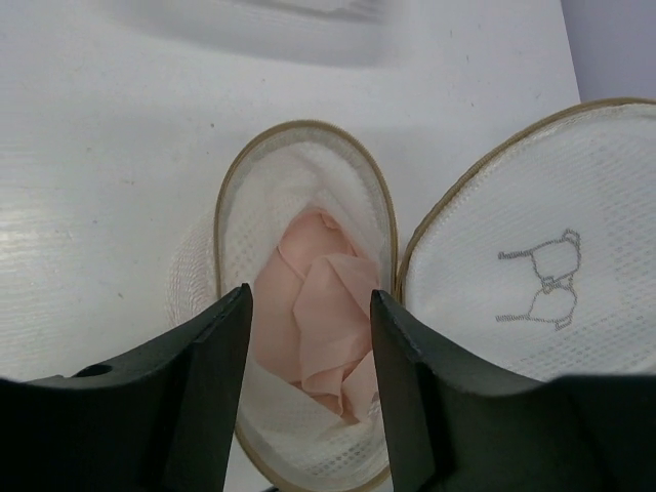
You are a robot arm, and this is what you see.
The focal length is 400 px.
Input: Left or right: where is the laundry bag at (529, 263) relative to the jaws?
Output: That's right.
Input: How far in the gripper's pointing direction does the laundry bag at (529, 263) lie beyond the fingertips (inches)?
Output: Approximately 1.6in.
